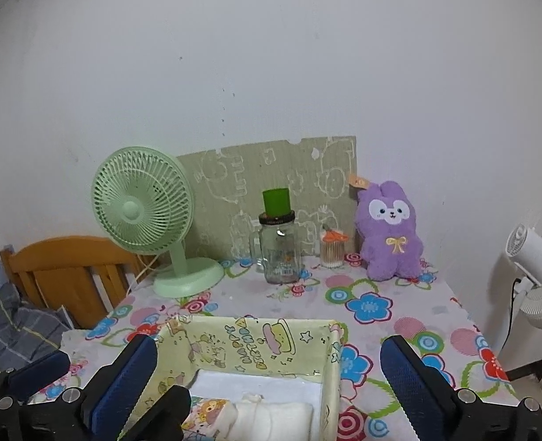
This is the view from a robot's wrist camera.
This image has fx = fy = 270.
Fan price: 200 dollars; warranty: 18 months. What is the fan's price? 200 dollars
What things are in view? A green fan, a clear jar with a green top, a purple plush toy, an open cream box with items inside, a floral-covered table and a wooden chair.
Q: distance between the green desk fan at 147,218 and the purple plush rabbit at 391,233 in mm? approximately 460mm
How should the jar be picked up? Grip its clear body gently and keep it upright, as it may be breakable.
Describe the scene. A table with a colourful floral cover stands against a pale wall, with a green fan, a clear jar with a green top and a purple plush toy towards the back. An open cream box with a cartoon print sits at the front, holding a white bundle and a patterned item. Black gripper fingers show at the lower left and right.
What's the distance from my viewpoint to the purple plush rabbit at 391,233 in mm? approximately 498mm
